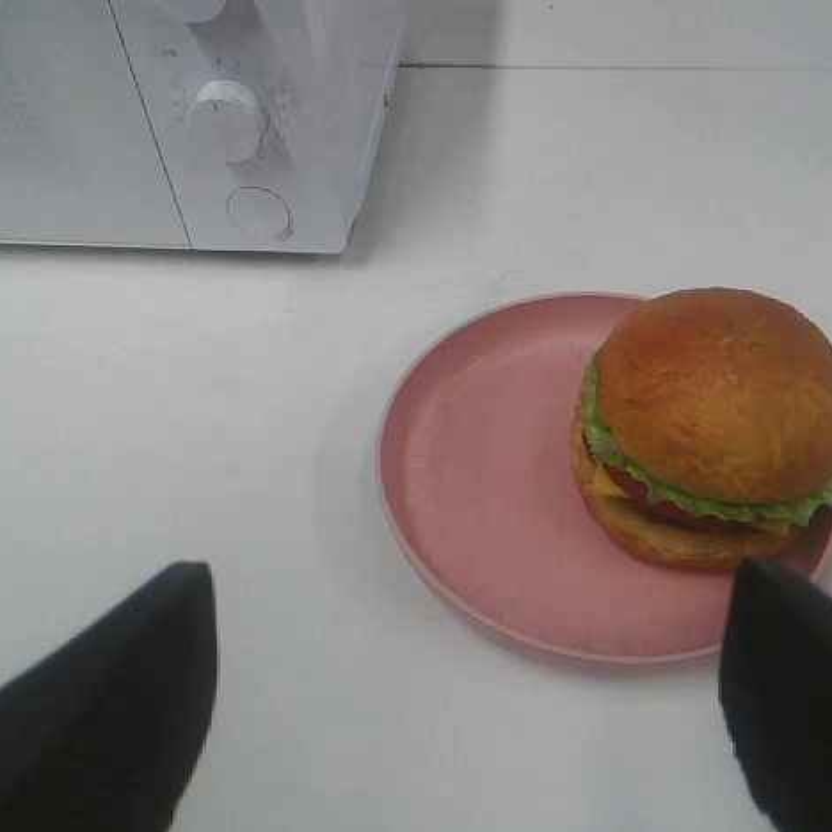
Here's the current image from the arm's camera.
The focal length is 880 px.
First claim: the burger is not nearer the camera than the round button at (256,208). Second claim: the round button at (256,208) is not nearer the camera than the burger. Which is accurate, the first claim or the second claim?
the second claim
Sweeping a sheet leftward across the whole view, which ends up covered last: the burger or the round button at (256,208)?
the round button
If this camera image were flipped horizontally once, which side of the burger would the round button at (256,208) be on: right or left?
right
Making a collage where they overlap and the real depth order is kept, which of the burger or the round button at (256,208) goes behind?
the round button
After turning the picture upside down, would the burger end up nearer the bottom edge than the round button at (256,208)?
no
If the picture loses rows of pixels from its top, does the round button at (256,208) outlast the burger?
no
